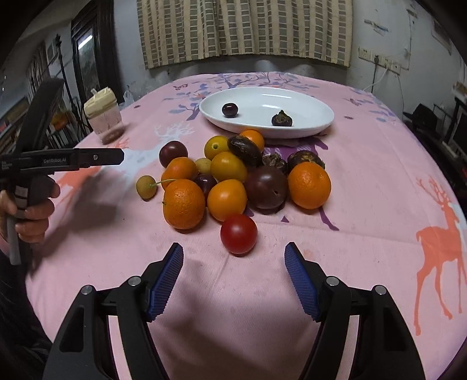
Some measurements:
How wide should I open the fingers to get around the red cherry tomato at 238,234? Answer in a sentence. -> The red cherry tomato at 238,234 is approximately 3.1 centimeters in width.
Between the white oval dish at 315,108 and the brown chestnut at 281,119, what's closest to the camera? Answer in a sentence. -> Comparing the white oval dish at 315,108 with the brown chestnut at 281,119, the nearer to the camera is the brown chestnut.
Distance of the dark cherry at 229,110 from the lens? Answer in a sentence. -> The estimated depth of the dark cherry at 229,110 from the camera is 29.9 centimeters.
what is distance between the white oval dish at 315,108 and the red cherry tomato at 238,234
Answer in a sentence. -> The 3D distance between the white oval dish at 315,108 and the red cherry tomato at 238,234 comes to 33.3 centimeters.
